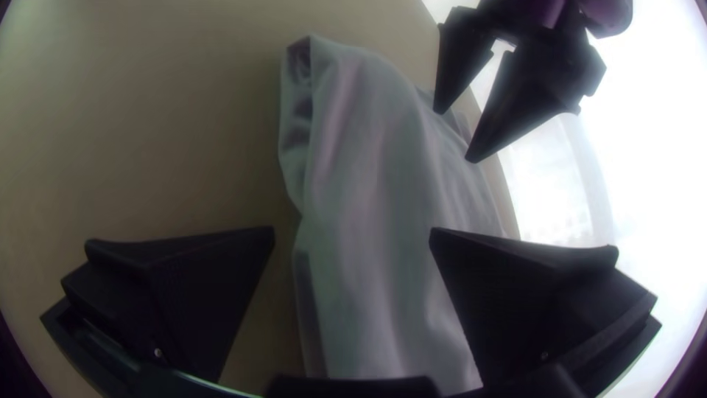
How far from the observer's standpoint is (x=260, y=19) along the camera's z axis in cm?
17.2

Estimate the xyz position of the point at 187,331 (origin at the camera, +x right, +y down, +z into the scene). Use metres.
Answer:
(-0.045, 0.044, 0.046)

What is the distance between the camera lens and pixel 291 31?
18.8 centimetres

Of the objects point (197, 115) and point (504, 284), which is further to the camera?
point (197, 115)

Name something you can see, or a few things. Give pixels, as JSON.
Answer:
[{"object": "folded shirt", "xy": [375, 191]}]

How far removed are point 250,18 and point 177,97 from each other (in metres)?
0.10

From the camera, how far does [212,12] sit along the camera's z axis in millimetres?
147

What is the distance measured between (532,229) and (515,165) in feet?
0.52

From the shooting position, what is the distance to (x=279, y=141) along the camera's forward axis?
14.8cm

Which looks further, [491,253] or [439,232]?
[439,232]

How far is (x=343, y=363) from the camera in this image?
0.10 meters

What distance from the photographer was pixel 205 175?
0.12m

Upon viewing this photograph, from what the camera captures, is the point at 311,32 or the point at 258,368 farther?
the point at 311,32

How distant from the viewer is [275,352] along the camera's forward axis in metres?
0.10

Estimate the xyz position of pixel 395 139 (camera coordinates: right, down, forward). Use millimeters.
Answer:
(26, -19, 158)

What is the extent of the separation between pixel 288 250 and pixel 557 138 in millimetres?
597

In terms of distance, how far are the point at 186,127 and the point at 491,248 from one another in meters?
0.15

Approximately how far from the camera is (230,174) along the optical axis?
0.408 feet
